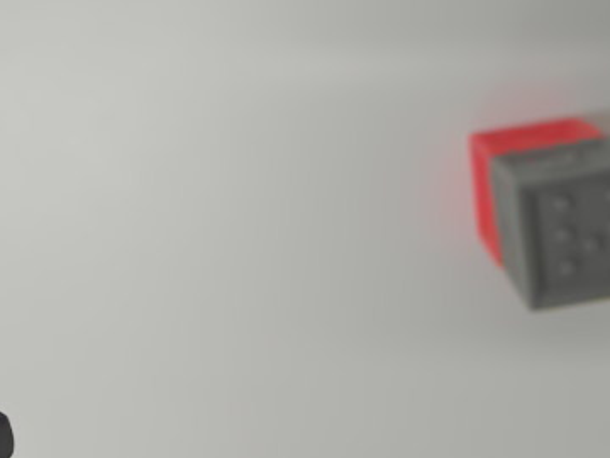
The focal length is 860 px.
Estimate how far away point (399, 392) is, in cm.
45.1
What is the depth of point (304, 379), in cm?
44.7
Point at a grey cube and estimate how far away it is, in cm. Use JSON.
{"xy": [580, 207], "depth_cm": 32.9}
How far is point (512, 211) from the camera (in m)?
0.340
